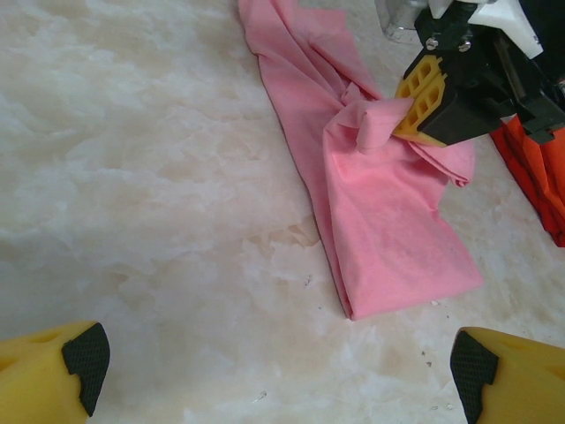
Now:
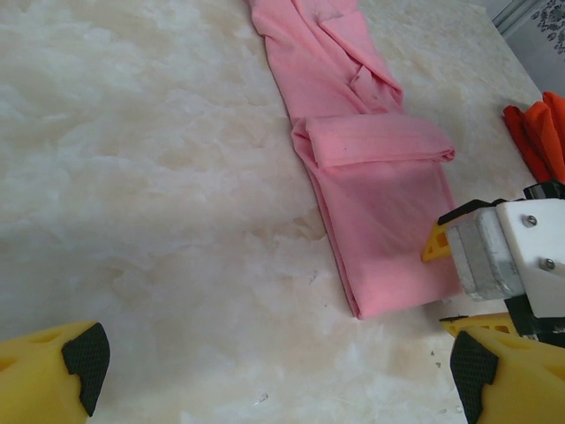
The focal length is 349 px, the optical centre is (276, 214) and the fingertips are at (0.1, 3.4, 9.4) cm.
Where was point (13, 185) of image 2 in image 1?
[24, 196]
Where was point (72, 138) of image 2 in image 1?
[78, 152]
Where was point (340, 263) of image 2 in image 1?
[334, 267]
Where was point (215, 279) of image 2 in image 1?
[215, 283]
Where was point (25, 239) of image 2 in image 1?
[35, 247]
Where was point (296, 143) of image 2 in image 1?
[290, 155]
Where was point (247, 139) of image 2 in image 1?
[243, 151]
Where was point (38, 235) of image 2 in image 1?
[48, 243]
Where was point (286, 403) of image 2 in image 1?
[284, 400]
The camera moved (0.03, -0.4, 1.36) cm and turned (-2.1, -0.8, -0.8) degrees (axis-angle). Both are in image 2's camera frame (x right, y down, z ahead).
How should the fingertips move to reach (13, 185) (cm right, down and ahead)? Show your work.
Match in image 1: (24, 196)
Lens distortion: small
Without the rotation = (24, 196) rotated by (2.1, 0.8, 0.8) degrees = (31, 180)
Disparity in x = 31 − 13 = 18 px
Pixels from centre = 31 − 276 = -245 px
Depth = (focal length × move right − pixels from centre × move ahead) ÷ disparity = (349 × 0.03 − (-245) × 1.36) ÷ 18 = (10.47 − (-333.2)) ÷ 18 = 343.67 ÷ 18 = 19.1 cm
Right of the camera ≈ -14.6 cm
Down from the camera ≈ -1.7 cm
From the fingertips = (right, down, depth) − fingertips = (-14.6, -1.7, 19.1) − (0.1, 3.4, 9.4) = (-14.7, -5.1, 9.7) cm
Between the fingers? no
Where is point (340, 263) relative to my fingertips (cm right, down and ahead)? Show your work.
Match in image 1: (334, 267)
Lens distortion: small
Without the rotation = (334, 267) rotated by (2.1, 0.8, 0.8) degrees = (338, 255)
Disparity in y = 255 − 263 = -8 px, too small to triangulate
Depth ≈ 25.6 cm
Right of the camera = (x − centre x) × depth ÷ focal length = (340 − 276) × 25.6 ÷ 349 = 4.7 cm
Down from the camera = (y − centre y) × depth ÷ focal length = (263 − 214) × 25.6 ÷ 349 = 3.6 cm
From the fingertips = (right, down, depth) − fingertips = (4.7, 3.6, 25.6) − (0.1, 3.4, 9.4) = (4.6, 0.2, 16.2) cm
Between the fingers? no
